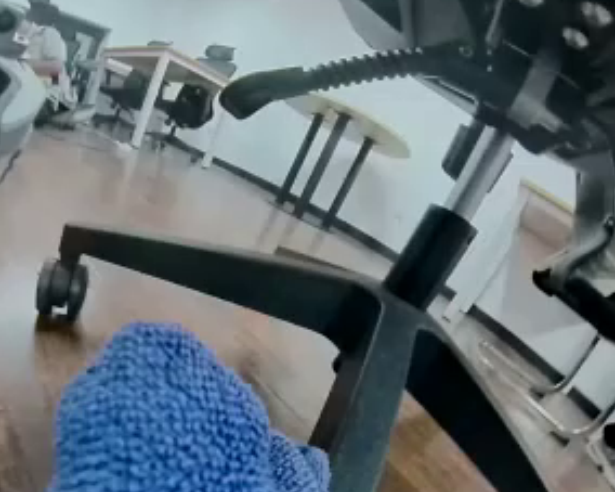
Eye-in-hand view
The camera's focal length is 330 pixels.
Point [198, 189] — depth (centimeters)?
Maybe 158.7 centimeters.

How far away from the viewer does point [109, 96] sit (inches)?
Close to 120.8 inches.

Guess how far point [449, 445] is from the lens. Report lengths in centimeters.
About 44.0 centimeters.

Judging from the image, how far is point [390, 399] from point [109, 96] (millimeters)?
Looks like 3944 millimeters.

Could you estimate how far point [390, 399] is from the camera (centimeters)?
17.4 centimeters from the camera.

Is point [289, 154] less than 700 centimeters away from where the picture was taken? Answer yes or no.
Yes.

